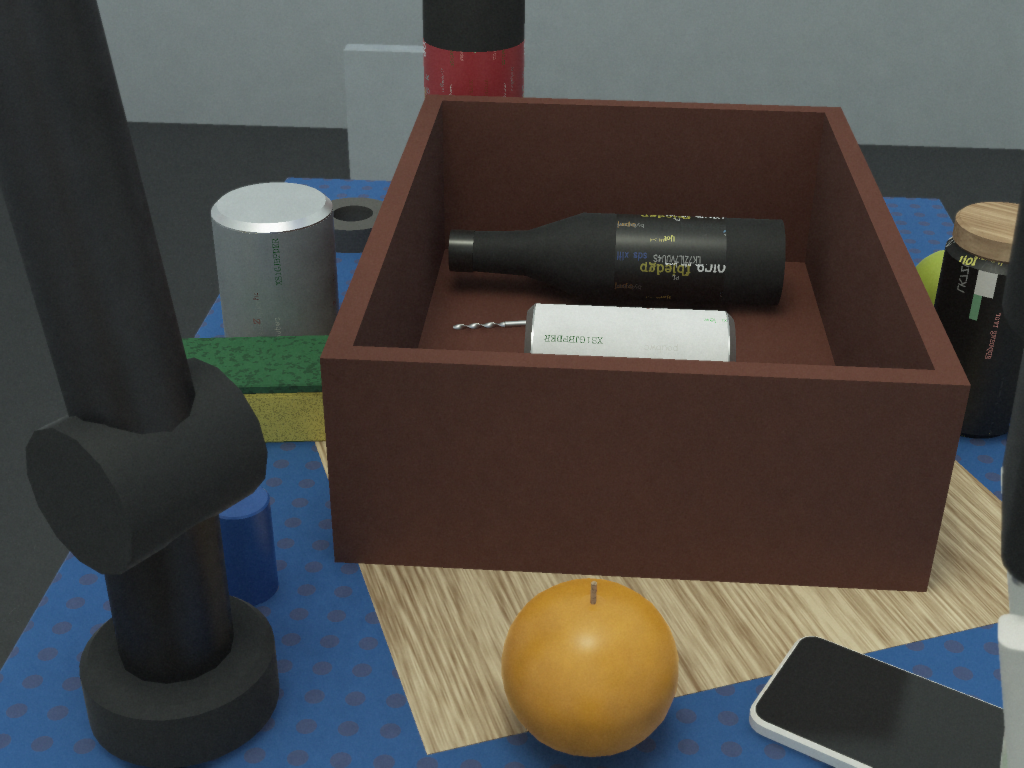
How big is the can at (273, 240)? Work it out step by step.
Real size ≈ 9.7 cm
Opposite edges: (270, 183), (279, 335)
Apparent size = √((279 − 270)² + (335 − 183)²) = 152 px
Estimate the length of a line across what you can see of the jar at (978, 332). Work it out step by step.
Real size ≈ 13.8 cm
Opposite edges: (974, 204), (983, 438)
Apparent size = √((983 − 974)² + (438 − 204)²) = 234 px
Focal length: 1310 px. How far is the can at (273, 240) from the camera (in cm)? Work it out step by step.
Distance = focal length × real size ÷ apparent size = 1310 × 9.7 ÷ 152 = 83.6 cm
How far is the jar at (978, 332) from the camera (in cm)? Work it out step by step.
Distance = focal length × real size ÷ apparent size = 1310 × 13.8 ÷ 234 = 77.3 cm
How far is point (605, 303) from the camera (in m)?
0.93
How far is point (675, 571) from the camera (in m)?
0.66
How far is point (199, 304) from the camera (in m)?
3.03
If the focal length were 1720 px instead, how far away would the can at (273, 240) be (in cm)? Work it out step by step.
Distance = focal length × real size ÷ apparent size = 1720 × 9.7 ÷ 152 = 109.8 cm
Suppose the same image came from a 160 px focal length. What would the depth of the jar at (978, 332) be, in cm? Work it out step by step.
Distance = focal length × real size ÷ apparent size = 160 × 13.8 ÷ 234 = 9.4 cm
